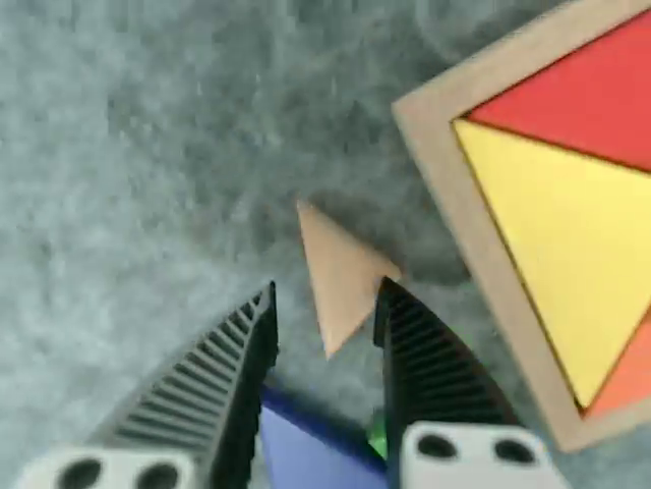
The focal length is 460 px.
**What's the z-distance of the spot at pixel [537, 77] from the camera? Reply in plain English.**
Looks like 0.107 m.

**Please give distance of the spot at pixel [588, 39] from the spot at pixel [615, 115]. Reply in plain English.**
0.019 m or so.

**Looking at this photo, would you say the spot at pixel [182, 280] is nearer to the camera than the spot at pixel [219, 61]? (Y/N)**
N

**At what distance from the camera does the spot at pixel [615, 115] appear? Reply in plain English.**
Roughly 0.110 m.

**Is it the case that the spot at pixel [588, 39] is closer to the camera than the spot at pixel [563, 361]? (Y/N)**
Y

